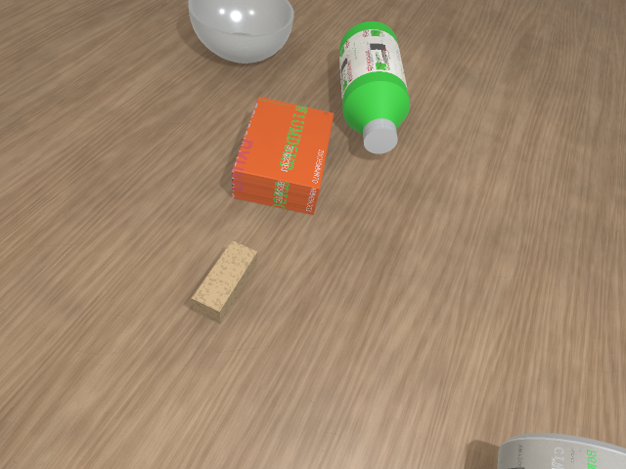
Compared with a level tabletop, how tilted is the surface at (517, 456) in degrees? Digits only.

78

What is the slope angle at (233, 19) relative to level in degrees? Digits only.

47

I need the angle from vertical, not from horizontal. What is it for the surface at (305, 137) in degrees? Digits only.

90

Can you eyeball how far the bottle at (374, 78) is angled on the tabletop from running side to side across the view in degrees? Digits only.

90

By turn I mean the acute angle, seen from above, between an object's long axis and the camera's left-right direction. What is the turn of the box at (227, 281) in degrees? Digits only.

67

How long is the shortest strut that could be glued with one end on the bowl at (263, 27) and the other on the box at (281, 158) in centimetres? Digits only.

7.4

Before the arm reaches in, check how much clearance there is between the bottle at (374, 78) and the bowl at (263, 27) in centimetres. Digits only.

5.4

